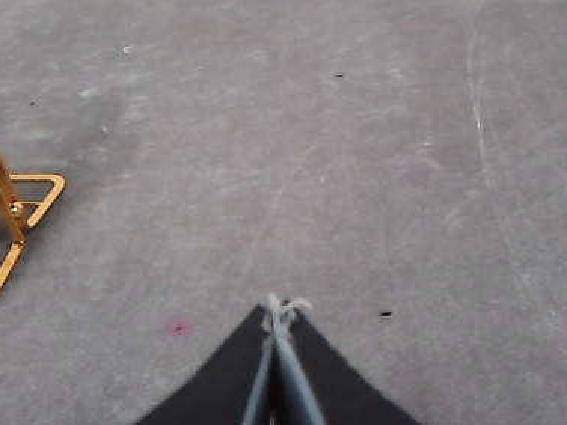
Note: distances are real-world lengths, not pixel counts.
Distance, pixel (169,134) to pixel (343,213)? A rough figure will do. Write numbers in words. fourteen centimetres
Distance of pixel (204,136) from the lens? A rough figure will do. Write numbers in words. forty-four centimetres
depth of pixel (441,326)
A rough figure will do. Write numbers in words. twenty-nine centimetres
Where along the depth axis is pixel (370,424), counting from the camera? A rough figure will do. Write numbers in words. nine centimetres
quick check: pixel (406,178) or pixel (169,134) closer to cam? pixel (406,178)
